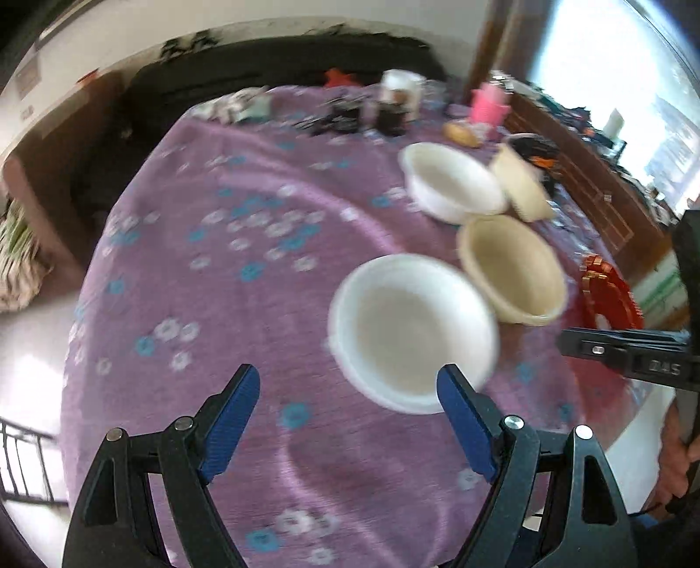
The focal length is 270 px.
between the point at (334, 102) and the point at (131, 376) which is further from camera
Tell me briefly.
Probably the point at (334, 102).

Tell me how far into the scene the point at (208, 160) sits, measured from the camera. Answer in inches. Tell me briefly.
About 14 in.

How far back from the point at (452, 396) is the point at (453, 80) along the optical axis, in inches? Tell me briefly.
By about 15 in.

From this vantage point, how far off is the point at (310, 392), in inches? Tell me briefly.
Maybe 8 in.

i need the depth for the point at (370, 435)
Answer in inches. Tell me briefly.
7 in, roughly.

